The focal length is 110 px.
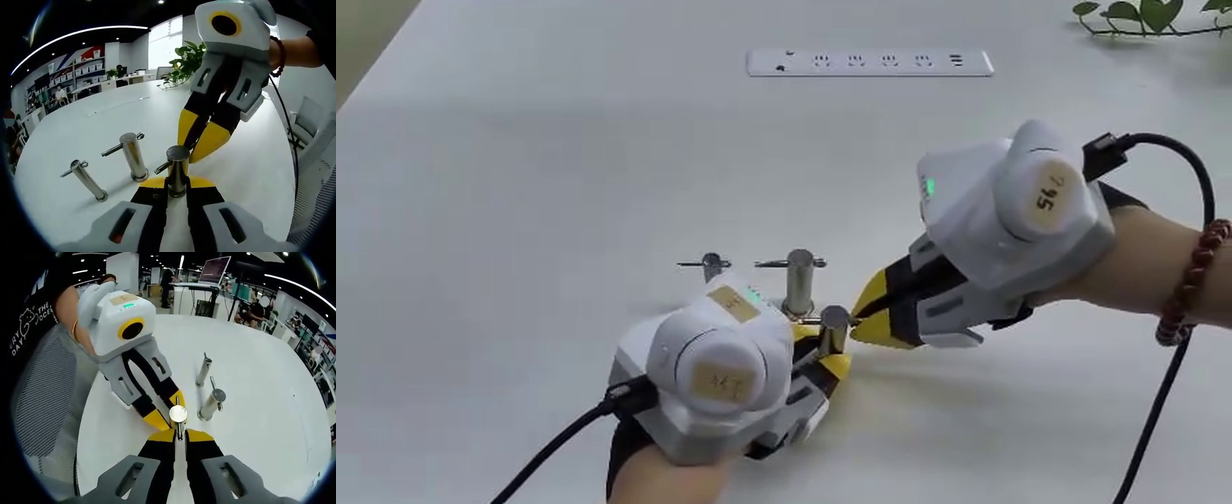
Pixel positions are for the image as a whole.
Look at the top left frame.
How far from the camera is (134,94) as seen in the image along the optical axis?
582 mm

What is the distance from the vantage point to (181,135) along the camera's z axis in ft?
0.38

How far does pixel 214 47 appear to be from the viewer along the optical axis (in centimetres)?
9.7

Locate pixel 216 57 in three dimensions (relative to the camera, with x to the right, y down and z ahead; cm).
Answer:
(4.9, -8.3, 10.4)

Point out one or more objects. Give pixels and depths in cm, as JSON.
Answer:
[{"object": "cotter", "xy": [162, 168], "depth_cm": 8.9}]

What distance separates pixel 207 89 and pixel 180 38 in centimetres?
361.0

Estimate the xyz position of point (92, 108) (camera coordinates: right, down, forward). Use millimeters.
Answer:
(-390, -95, 418)

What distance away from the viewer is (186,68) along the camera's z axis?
0.67 metres

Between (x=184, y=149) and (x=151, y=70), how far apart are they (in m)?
4.43

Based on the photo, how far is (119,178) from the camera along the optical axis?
133 mm

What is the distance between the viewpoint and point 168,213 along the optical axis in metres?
0.10

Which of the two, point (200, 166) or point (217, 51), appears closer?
point (217, 51)

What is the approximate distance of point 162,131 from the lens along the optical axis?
0.24m

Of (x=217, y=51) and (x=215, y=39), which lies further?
(x=217, y=51)

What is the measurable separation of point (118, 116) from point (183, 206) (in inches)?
12.12

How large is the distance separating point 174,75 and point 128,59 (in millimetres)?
5681

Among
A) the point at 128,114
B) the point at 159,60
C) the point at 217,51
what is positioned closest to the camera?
the point at 217,51

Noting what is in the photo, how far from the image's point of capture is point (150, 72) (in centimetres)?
391.7
